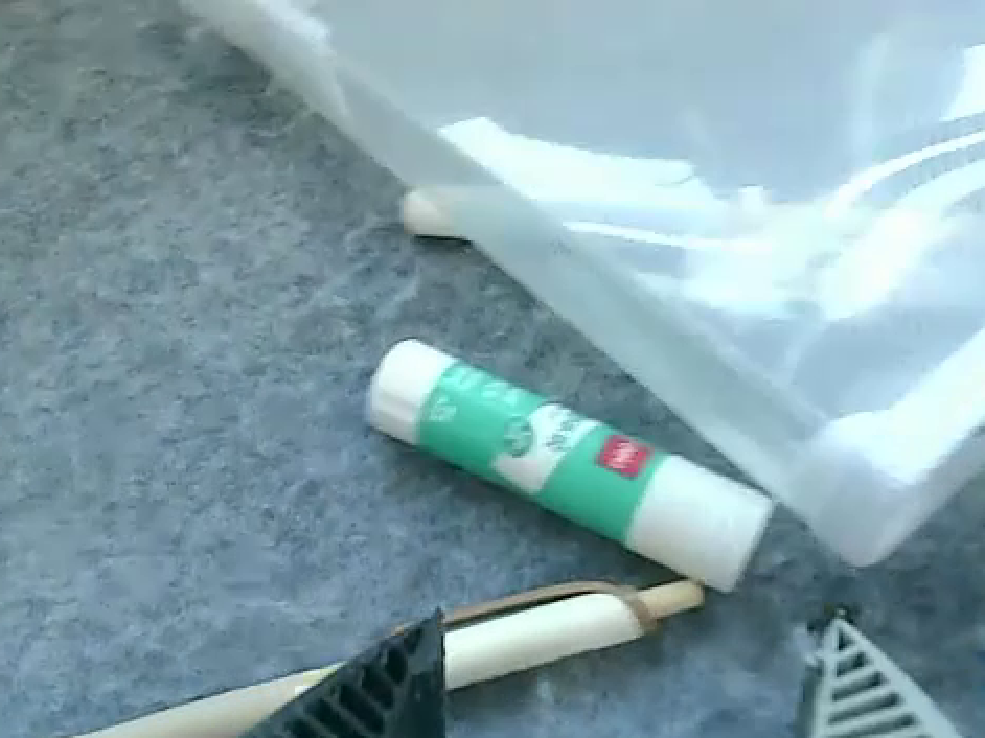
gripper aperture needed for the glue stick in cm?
1.9 centimetres

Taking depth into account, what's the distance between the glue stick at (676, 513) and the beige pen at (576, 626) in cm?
2.8 centimetres

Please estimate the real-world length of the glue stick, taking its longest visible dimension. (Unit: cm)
8.0 centimetres

